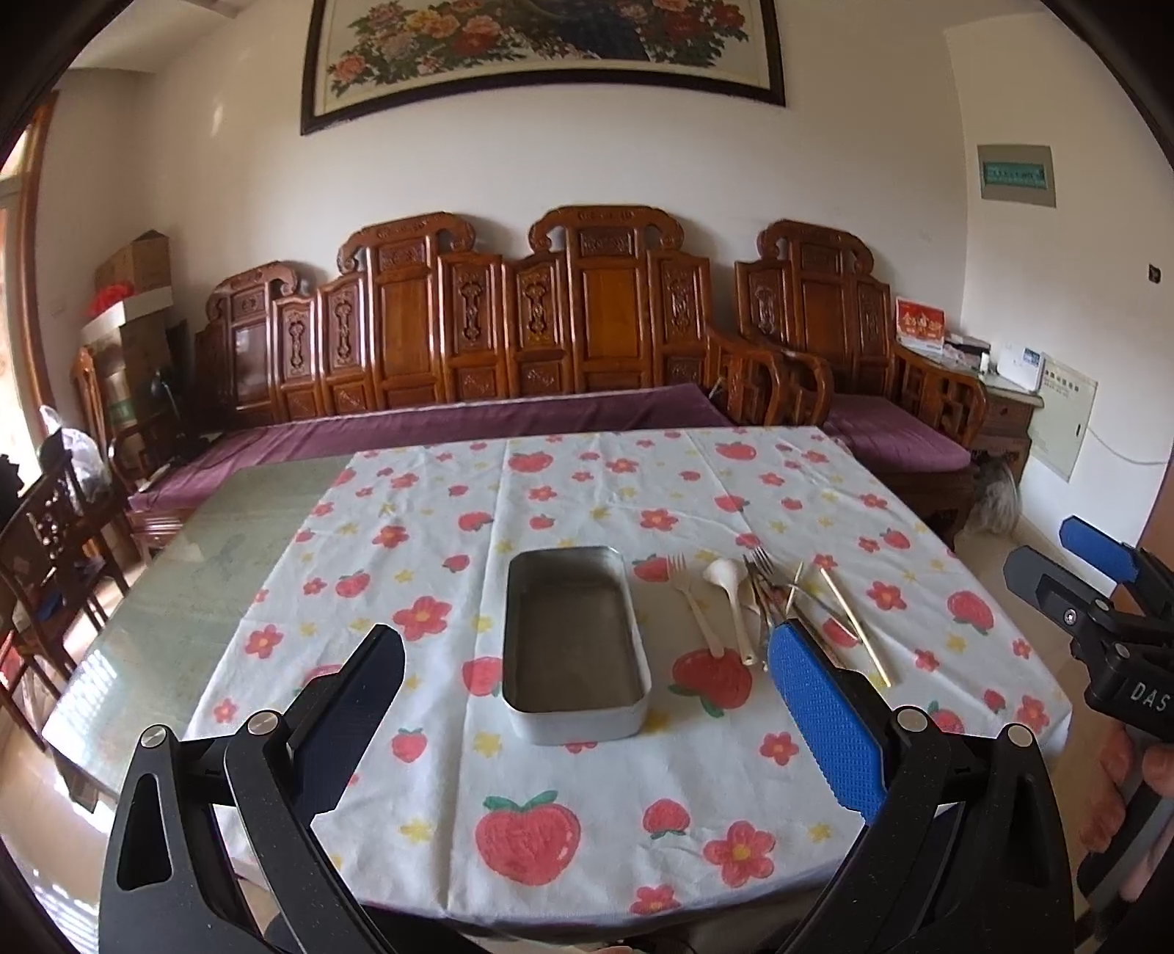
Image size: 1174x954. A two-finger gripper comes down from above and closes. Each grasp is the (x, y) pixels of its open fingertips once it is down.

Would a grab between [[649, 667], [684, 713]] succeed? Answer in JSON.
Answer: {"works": false, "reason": "slips"}

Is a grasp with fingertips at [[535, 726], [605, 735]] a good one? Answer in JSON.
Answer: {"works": false, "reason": "finger_hits_object"}

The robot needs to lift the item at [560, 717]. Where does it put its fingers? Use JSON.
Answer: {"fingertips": [[599, 707], [610, 751]]}

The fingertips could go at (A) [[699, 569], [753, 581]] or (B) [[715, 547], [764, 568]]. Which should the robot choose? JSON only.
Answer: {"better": "A", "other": "slips"}

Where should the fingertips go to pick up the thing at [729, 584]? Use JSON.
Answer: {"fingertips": [[699, 568], [752, 586]]}

